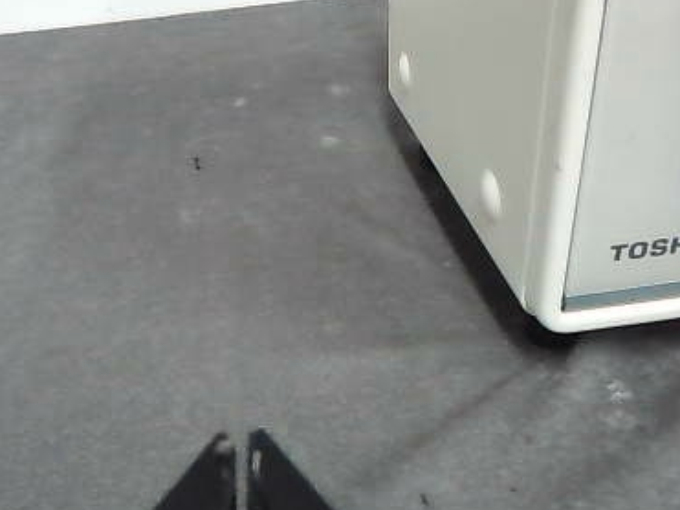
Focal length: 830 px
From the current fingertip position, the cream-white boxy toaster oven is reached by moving 3.7 inches right, 2.1 inches up and 4.4 inches forward.
